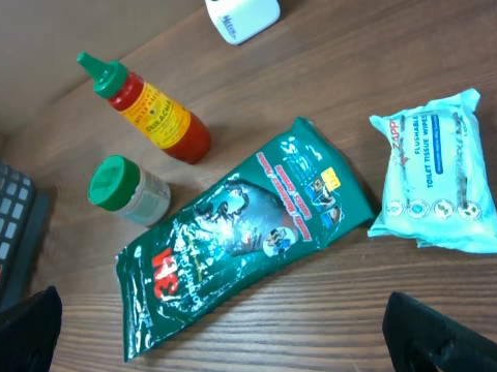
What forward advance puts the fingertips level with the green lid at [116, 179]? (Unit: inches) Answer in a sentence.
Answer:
The fingertips would draw level with the green lid at [116, 179] after a forward move of 10.9 in.
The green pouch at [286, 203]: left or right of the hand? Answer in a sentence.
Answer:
Measured against the claw, the green pouch at [286, 203] lies right.
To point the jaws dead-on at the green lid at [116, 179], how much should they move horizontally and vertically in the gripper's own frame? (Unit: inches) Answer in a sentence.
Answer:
The alignment correction needed for the green lid at [116, 179] in the tool frame is 4.8 in to the left and 3.2 in down.
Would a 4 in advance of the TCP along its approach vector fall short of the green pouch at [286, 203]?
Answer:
yes
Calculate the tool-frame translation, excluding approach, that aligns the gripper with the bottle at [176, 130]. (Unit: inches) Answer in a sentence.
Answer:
The alignment correction needed for the bottle at [176, 130] in gripper coordinates is 2.2 in to the left and 1.3 in down.
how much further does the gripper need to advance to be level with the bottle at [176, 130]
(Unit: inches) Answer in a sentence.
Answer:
In the gripper's forward direction, the gap from the tips to the bottle at [176, 130] measures 12.3 in.
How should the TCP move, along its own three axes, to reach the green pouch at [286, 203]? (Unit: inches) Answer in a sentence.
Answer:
The fingertips will meet the green pouch at [286, 203] after a gripper-frame move of 2.3 in to the right, 3.0 in down and 8.4 in forward.
